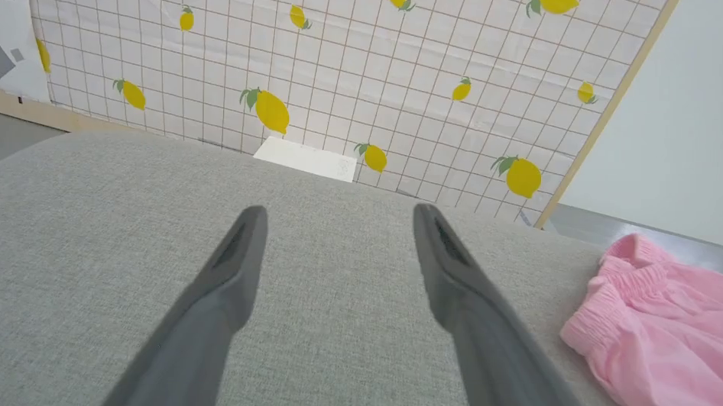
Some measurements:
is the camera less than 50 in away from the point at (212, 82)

Yes

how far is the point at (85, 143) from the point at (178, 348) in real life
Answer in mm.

Roughly 353 mm

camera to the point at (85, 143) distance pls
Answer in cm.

Roughly 32 cm

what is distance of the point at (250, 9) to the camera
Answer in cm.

Roughly 72 cm

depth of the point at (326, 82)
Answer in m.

Roughly 0.80 m

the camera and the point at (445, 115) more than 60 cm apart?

Yes

